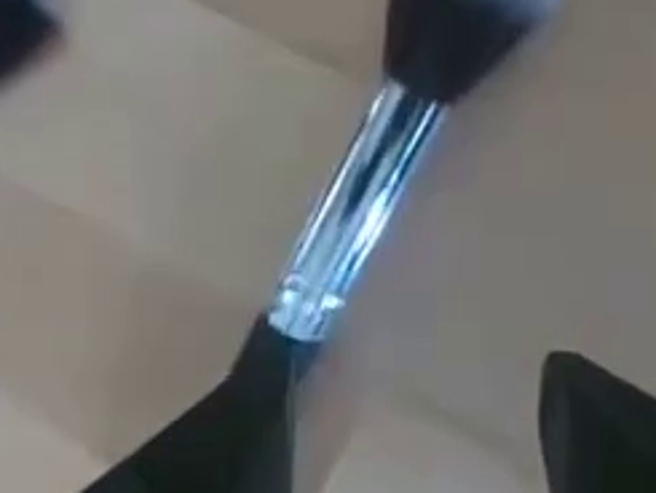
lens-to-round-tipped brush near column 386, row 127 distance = 14.6 cm
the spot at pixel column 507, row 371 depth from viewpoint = 15.2 cm
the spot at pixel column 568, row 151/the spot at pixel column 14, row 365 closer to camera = The spot at pixel column 568, row 151
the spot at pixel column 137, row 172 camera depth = 16.3 cm
